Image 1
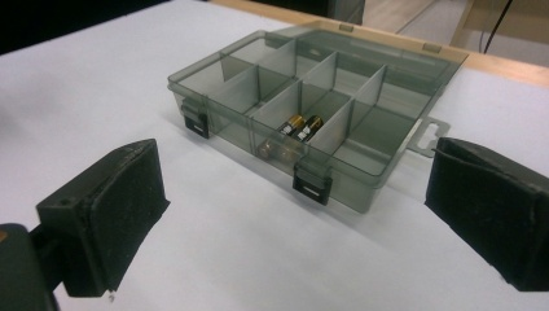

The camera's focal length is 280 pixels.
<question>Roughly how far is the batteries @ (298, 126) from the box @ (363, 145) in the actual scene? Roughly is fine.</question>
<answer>Approx. 6 centimetres</answer>
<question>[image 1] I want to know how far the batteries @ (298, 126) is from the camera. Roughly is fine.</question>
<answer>Approx. 24 centimetres</answer>
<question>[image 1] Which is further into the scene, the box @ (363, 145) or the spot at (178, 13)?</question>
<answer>The spot at (178, 13)</answer>
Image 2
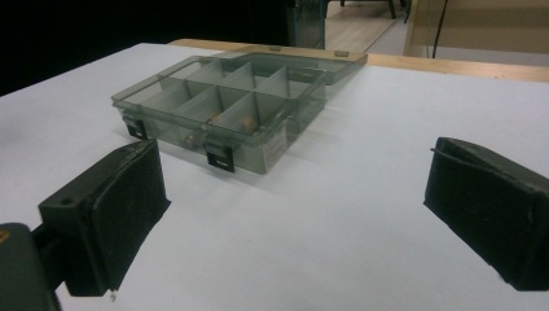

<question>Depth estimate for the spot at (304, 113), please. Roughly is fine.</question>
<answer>Approx. 27 centimetres</answer>
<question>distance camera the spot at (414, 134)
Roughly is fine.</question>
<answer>Approx. 25 centimetres</answer>
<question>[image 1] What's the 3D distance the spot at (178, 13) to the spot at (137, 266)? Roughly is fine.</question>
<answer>Approx. 46 centimetres</answer>
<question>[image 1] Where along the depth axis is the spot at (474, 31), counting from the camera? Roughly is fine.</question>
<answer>Approx. 122 centimetres</answer>
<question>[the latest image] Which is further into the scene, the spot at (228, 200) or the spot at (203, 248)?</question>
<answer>The spot at (228, 200)</answer>
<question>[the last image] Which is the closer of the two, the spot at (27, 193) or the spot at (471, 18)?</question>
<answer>The spot at (27, 193)</answer>
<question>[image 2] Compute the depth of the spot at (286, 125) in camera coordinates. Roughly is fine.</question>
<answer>Approx. 24 centimetres</answer>
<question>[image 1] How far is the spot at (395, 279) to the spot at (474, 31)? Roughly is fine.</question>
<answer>Approx. 147 centimetres</answer>
